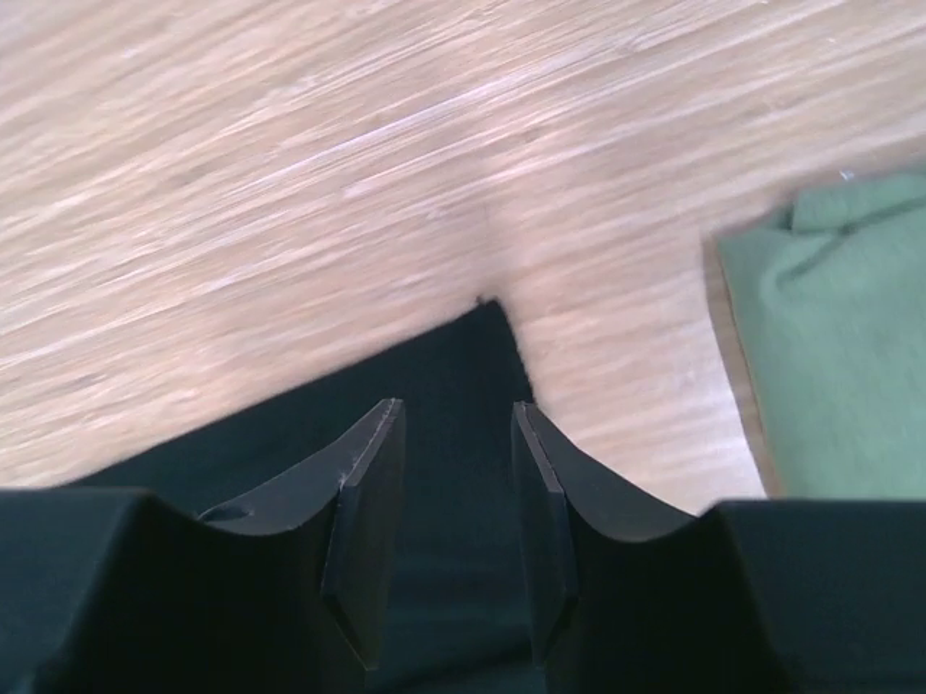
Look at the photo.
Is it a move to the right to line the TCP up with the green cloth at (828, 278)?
yes
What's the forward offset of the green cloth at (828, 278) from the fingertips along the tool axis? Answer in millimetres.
46mm
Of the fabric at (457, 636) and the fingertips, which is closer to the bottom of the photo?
the fabric at (457, 636)
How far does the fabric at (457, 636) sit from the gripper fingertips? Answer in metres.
0.140m
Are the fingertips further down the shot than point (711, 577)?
no
